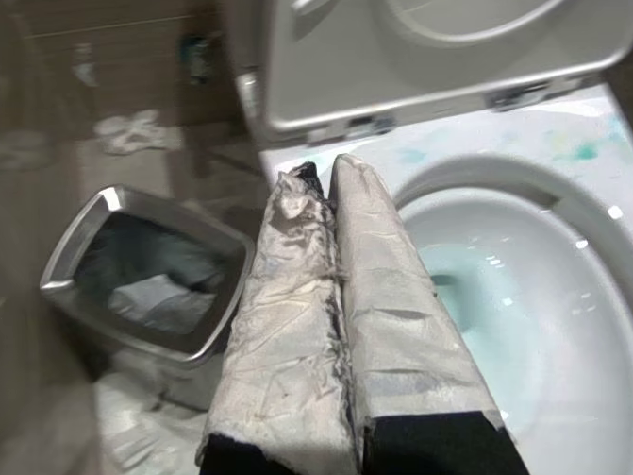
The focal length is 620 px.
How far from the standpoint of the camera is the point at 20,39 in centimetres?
87.8

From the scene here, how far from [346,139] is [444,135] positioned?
0.105 meters

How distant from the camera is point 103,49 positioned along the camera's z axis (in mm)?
975

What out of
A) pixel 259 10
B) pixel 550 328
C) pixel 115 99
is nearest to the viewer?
pixel 259 10

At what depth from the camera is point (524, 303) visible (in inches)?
29.72

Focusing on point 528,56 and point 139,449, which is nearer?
point 528,56

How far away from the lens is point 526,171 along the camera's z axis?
0.681 meters

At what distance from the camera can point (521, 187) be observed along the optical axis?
2.328ft

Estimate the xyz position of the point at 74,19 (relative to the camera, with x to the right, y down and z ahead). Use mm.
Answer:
(-373, -335, 910)

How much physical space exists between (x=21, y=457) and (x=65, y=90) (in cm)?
69.1

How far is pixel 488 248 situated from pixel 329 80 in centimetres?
29.6

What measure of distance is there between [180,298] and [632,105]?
0.794 meters

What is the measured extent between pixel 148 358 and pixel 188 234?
16.0cm

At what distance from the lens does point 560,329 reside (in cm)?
73.4

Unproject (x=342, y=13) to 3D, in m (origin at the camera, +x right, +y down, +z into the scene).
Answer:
(0.023, -0.198, 0.543)

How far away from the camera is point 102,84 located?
3.420 ft

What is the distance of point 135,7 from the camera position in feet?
2.970

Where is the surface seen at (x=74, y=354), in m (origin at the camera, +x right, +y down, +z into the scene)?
(-0.330, 0.160, 0.825)

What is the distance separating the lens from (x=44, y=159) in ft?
2.919

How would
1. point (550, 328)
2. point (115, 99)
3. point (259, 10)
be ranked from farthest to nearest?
1. point (115, 99)
2. point (550, 328)
3. point (259, 10)

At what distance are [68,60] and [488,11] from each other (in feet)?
2.282

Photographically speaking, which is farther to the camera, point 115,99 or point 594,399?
point 115,99

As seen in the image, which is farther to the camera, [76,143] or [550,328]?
[76,143]
